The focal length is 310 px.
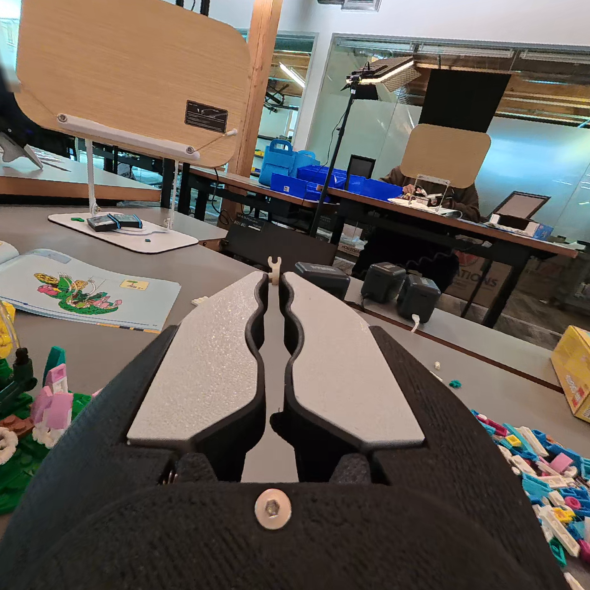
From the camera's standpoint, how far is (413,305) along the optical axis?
50.7cm

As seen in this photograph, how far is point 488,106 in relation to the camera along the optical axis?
4.329 feet

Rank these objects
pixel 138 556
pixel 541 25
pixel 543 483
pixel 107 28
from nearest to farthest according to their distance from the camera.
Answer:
pixel 138 556
pixel 543 483
pixel 107 28
pixel 541 25

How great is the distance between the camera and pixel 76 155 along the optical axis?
2.929 m

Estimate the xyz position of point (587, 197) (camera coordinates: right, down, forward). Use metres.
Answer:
(2.727, -0.916, 3.080)

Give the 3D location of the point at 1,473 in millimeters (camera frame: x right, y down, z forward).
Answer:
(-142, 86, 141)

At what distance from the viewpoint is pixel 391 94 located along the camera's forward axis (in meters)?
3.515

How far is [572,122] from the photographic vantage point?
303.8cm

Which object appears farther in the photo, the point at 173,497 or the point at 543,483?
the point at 543,483

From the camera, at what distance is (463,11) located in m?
3.043

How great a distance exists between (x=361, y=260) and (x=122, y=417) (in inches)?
80.93

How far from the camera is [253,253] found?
0.674m

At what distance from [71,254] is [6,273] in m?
0.118

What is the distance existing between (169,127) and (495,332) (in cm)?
67.2

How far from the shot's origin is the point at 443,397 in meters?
0.075

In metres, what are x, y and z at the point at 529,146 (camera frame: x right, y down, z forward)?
(2.267, -1.449, 3.162)

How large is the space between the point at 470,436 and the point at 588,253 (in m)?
4.252

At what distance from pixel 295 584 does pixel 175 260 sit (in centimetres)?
50.3

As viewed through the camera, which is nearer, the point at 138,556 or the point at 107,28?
the point at 138,556

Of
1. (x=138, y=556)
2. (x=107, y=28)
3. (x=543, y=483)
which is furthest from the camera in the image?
(x=107, y=28)

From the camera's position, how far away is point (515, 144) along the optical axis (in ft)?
10.505

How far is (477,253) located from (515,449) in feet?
4.929
